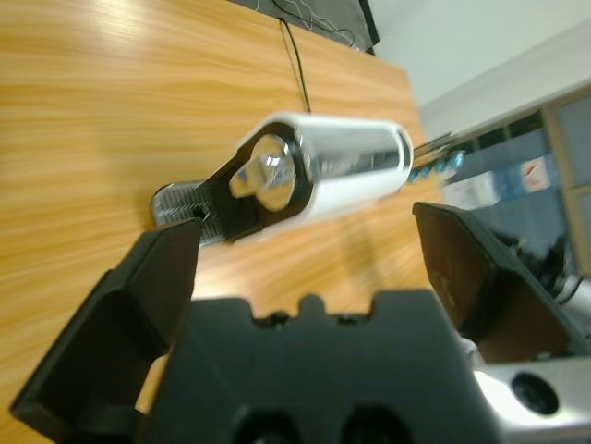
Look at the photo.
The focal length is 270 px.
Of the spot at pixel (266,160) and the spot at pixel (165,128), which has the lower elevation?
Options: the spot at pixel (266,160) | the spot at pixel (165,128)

the spot at pixel (165,128)

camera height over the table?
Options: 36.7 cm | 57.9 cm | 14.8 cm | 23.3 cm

36.7 cm

